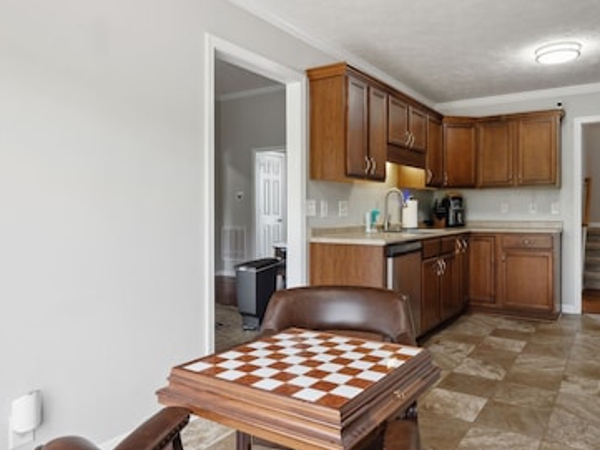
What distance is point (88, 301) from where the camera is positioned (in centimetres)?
222

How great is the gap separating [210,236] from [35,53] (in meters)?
1.24

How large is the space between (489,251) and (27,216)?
4418 millimetres

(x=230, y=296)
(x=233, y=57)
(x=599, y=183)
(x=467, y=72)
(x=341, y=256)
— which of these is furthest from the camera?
(x=599, y=183)

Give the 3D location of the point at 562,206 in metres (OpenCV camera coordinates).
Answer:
(2.99, -0.21, 5.07)

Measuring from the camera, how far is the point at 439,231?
14.9 feet

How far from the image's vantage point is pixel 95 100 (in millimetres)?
2219

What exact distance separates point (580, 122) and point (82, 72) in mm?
4873

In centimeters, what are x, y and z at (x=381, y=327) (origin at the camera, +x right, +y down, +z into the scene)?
(30, 38, 170)

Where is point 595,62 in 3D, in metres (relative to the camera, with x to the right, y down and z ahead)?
(2.73, -1.50, 4.07)

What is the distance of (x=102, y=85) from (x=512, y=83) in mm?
4260

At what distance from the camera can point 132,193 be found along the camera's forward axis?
2.39 meters

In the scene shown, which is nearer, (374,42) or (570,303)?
(374,42)

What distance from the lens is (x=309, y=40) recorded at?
3.61m

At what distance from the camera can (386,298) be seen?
68.0 inches

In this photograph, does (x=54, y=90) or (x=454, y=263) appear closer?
(x=54, y=90)

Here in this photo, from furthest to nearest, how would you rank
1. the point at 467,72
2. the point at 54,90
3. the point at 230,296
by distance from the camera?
the point at 230,296 > the point at 467,72 > the point at 54,90

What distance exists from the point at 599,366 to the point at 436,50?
2822 millimetres

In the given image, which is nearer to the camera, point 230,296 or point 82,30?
point 82,30

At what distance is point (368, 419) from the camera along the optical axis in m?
0.99

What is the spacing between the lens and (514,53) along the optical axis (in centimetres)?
393

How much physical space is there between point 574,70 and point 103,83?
425 cm

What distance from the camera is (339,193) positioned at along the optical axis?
4163 mm
